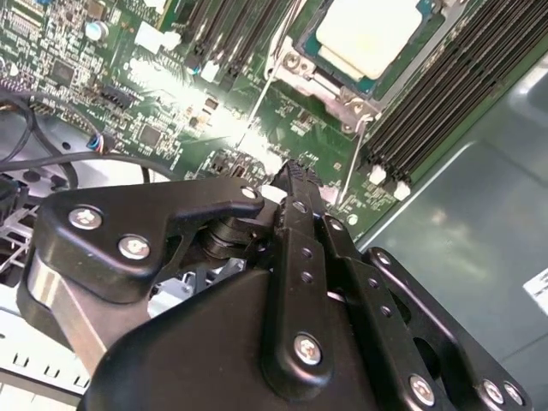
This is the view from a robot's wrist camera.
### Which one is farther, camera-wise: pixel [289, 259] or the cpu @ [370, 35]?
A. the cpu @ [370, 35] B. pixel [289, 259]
A. the cpu @ [370, 35]

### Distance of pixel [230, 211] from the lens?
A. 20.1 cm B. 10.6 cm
B. 10.6 cm

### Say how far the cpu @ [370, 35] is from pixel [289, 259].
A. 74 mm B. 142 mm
B. 142 mm

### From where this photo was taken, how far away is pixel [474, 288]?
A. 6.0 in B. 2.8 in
A. 6.0 in

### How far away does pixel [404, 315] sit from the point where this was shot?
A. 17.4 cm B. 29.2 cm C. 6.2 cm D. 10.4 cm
D. 10.4 cm

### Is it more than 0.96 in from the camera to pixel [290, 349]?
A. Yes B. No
A. Yes

